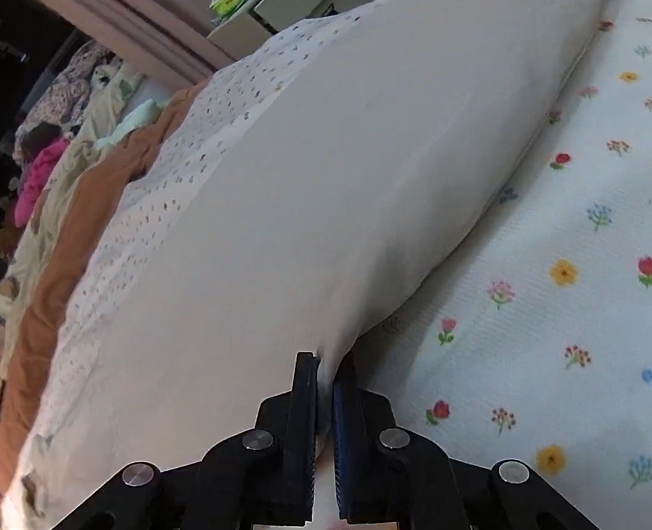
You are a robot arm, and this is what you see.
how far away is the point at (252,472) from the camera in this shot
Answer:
about 6.9 centimeters
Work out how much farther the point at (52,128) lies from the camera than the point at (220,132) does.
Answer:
about 88.4 centimeters
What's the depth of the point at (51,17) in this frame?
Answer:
about 151.2 centimeters
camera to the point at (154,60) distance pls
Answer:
about 115.0 centimeters
